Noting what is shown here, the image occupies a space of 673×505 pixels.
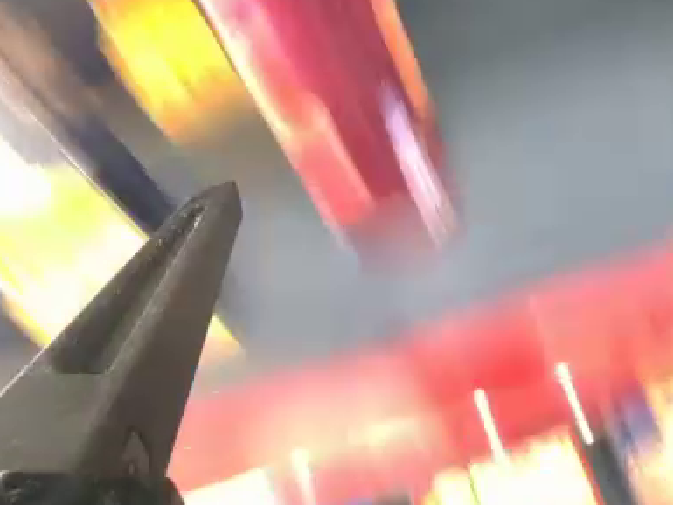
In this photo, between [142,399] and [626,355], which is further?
[626,355]

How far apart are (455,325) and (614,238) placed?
0.076 m

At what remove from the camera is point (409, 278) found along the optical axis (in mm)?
258

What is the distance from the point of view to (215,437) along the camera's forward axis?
0.892 ft

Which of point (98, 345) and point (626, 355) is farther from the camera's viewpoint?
point (626, 355)

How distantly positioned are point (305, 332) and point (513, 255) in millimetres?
101

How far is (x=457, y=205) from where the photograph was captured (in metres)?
0.267

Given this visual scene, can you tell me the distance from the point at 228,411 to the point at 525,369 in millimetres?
135

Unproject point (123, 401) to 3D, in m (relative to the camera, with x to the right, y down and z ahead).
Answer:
(-0.027, 0.019, 0.077)

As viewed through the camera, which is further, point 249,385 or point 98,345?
point 249,385

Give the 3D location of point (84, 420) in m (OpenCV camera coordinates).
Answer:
(-0.029, 0.020, 0.072)

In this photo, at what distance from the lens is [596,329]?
0.222 m

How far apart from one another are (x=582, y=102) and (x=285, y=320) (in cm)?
18.7

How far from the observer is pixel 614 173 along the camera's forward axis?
245 mm

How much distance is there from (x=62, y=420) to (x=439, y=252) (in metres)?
0.204

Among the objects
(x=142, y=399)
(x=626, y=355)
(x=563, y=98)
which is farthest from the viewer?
(x=563, y=98)

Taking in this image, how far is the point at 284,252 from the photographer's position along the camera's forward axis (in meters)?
0.303

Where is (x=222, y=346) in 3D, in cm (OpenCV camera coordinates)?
(-5.3, 4.5, 28.2)

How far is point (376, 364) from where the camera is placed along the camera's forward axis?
250 mm

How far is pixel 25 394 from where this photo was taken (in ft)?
0.251

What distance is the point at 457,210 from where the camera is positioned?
0.265 meters

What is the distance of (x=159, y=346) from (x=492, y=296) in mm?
175

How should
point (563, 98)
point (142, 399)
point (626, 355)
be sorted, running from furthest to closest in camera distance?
point (563, 98) > point (626, 355) > point (142, 399)
